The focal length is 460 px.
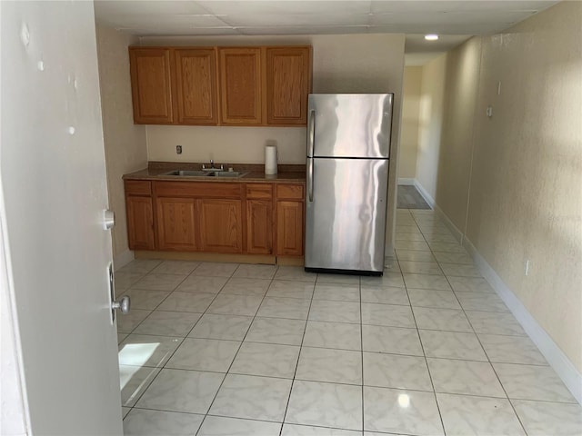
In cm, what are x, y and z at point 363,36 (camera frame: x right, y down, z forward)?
(69, -174, 440)

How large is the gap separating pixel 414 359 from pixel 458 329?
0.59 meters

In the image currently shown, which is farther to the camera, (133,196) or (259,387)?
(133,196)

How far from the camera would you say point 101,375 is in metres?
1.41

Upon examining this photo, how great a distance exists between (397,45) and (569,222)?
2505 millimetres

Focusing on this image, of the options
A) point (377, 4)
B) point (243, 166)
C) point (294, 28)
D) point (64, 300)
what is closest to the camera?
point (64, 300)

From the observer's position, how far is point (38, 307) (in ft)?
3.18

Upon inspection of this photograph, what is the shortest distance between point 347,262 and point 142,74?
2.72 m

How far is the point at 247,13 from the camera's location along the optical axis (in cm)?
336

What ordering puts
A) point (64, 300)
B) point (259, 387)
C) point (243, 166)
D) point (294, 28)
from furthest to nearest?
point (243, 166) → point (294, 28) → point (259, 387) → point (64, 300)

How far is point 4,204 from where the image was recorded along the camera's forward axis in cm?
84

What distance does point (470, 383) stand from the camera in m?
2.58

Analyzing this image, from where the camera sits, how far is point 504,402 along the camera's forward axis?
2.41 meters

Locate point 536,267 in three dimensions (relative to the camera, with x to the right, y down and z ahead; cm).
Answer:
(165, 33, 308)

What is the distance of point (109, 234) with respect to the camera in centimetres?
149

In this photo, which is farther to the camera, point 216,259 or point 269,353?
point 216,259

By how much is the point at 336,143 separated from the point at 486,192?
5.04 feet

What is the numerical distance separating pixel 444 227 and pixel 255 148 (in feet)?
9.19

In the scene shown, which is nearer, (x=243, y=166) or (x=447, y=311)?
(x=447, y=311)

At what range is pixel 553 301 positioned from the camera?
2.79 m

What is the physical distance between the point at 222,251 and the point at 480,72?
3217mm

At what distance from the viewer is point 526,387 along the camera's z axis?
2547 millimetres

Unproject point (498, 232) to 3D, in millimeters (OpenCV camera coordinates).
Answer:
(1766, 120, 3898)
